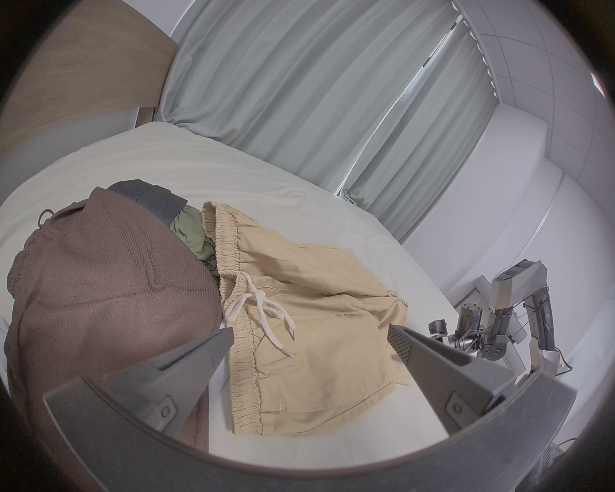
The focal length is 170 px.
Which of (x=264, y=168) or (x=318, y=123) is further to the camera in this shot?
(x=318, y=123)

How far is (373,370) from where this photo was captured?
8.72 inches

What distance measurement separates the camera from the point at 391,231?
189.0cm

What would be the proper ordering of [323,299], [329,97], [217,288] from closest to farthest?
[217,288]
[323,299]
[329,97]

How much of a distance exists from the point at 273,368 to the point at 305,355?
57 mm

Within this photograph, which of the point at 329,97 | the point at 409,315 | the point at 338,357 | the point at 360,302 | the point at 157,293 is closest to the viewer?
the point at 157,293

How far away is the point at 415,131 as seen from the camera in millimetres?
1102

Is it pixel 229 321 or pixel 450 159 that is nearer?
pixel 229 321

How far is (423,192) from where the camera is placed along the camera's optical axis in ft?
5.303

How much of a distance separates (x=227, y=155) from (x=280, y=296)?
782 mm

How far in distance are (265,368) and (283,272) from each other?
122 millimetres

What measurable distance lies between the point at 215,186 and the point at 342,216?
67.8 centimetres

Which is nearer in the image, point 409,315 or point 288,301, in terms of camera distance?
point 288,301

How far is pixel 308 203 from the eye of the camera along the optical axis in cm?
74.4

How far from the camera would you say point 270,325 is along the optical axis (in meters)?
0.195

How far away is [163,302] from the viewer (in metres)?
0.124

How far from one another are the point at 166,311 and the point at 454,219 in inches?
97.89

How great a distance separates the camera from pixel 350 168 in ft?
4.131

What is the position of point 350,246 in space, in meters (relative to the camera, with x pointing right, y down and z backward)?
(0.163, 0.000, -0.617)

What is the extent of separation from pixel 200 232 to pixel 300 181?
92.1 centimetres

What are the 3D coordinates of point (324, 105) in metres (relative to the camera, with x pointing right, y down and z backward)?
(0.111, -0.917, -0.883)

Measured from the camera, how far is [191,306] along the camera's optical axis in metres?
0.143

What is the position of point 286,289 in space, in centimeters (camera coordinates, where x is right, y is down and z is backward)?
(-3.2, 6.5, -24.7)
